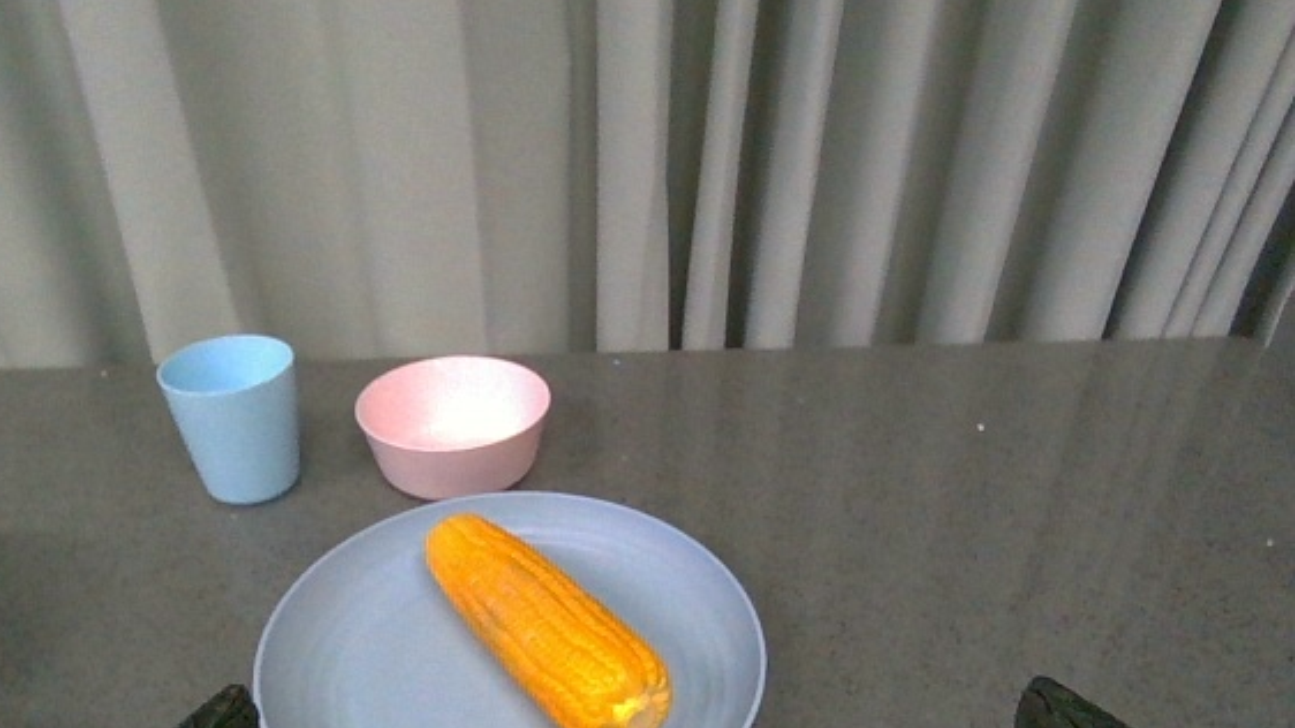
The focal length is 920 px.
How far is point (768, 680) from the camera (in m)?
0.426
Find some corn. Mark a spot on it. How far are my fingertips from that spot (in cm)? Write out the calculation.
Where the fingertips would meet: at (630, 707), depth: about 10.0 cm
Corn: at (570, 653), depth: about 37.8 cm
Ahead = object depth - fingertip depth = 37.8 - 10.0 = 27.8 cm
Right of the fingertips: about -0.3 cm
Down from the fingertips: about 4.0 cm
Distance = sqrt(ahead^2 + right^2 + down^2) = sqrt(27.8^2 + (-0.3)^2 + 4.0^2) = 28.1 cm
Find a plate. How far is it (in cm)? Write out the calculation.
Location: (397, 722)
Edges: (254, 677), (763, 677)
Size in the image = 763 - 254 = 509 px
Physical size: about 21.8 cm
Depth = focal length * physical size / size in the image = 920 * 21.8 / 509 = 39.4 cm
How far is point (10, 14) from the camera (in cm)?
60.6
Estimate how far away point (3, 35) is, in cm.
60.8
